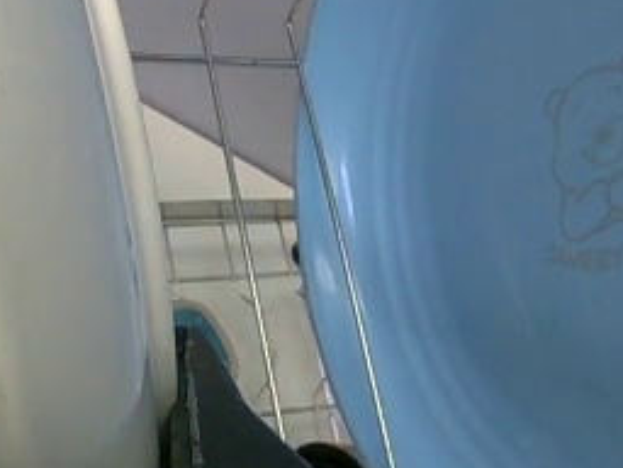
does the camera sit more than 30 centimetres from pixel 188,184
yes

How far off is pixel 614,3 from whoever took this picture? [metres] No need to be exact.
0.21 metres

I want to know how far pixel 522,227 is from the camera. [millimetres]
237 millimetres

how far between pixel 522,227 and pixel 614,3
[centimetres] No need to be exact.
6 centimetres

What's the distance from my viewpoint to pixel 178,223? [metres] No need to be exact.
0.57 metres

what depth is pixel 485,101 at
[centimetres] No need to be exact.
24 centimetres

